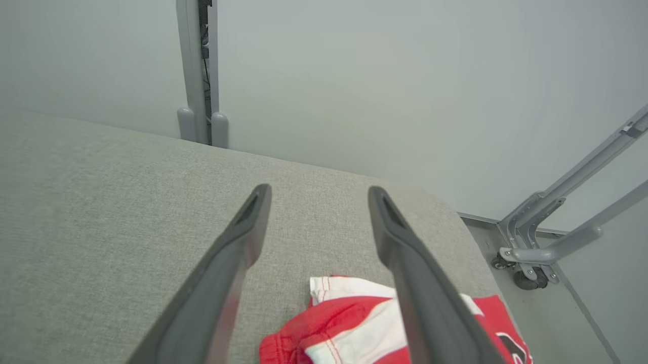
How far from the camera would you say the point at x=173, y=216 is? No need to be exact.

approx. 9 in

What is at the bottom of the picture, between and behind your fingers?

It is a crumpled piece of red and white fabric.

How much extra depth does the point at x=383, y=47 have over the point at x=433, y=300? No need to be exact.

approx. 17 in

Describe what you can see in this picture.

A crumpled red and white cloth lies on a grey surface between two dark gripper fingers, with pale panels and metal supports behind it.

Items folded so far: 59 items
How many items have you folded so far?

59 items

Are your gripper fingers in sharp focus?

No, they look blurry.

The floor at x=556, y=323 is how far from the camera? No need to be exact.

approx. 26 in

